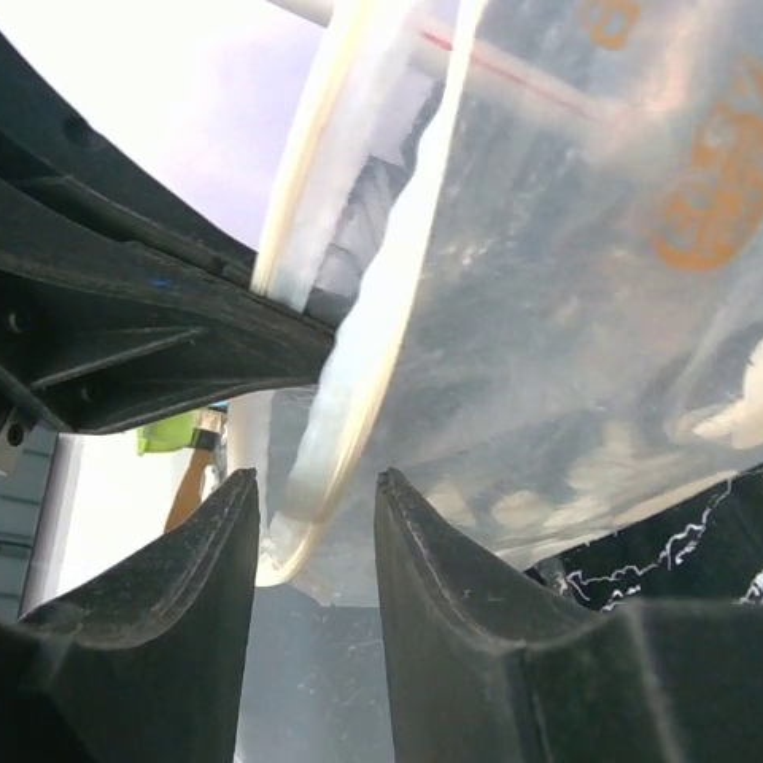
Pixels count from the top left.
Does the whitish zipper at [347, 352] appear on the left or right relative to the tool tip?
right
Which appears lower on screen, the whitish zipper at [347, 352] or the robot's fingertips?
the robot's fingertips
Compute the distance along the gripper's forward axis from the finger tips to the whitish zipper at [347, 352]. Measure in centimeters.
2.0
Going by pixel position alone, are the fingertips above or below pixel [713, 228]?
below
